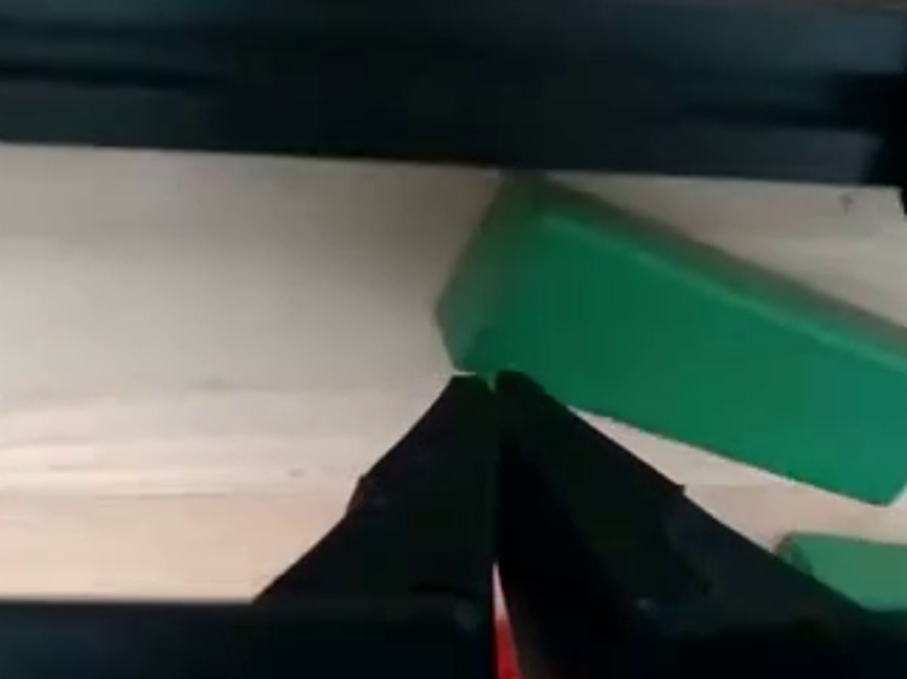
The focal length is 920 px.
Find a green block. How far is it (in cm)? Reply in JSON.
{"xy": [894, 576], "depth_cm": 15.4}
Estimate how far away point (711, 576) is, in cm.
6.1
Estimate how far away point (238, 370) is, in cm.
12.5
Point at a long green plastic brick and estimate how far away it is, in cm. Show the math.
Location: (668, 336)
Edges: (681, 437), (740, 263)
Apparent size = √((740 - 681)² + (437 - 263)²) = 184 px
True size ≈ 2.5 cm
Depth = focal length · true size / apparent size = 920 · 2.5 / 184 = 12.5 cm
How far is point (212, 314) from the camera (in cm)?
12.0
